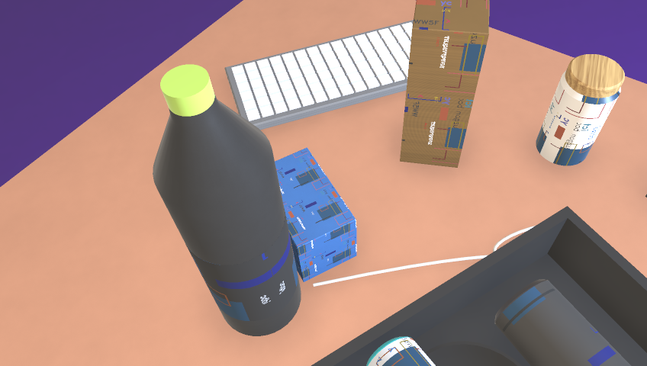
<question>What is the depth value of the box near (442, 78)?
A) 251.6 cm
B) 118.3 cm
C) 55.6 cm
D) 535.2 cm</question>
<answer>C</answer>
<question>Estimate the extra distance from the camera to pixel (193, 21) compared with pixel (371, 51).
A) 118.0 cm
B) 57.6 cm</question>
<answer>A</answer>
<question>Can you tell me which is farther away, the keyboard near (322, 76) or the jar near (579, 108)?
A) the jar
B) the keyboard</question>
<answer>B</answer>
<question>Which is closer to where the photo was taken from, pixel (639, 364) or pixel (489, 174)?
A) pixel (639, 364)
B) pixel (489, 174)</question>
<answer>A</answer>
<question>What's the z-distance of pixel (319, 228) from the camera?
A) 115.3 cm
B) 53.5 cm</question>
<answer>B</answer>
